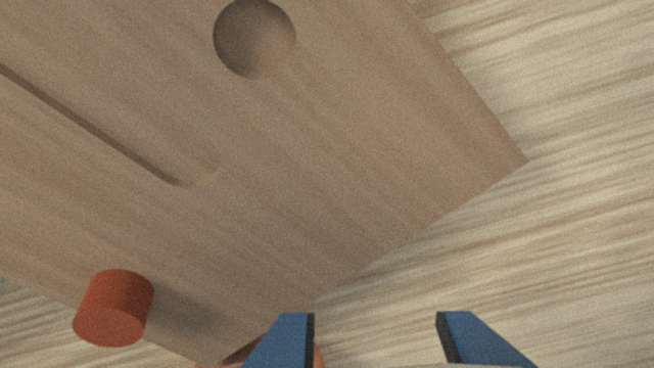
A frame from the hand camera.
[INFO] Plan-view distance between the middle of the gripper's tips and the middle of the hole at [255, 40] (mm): 63
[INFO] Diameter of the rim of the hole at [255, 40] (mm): 19
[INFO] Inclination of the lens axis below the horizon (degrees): 52
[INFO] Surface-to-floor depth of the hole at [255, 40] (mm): 6
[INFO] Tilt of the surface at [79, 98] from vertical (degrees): 90
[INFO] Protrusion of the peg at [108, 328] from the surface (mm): 15
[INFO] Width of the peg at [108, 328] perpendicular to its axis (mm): 21
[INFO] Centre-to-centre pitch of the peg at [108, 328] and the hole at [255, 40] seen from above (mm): 97
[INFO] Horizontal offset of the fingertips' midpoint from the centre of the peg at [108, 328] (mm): 81
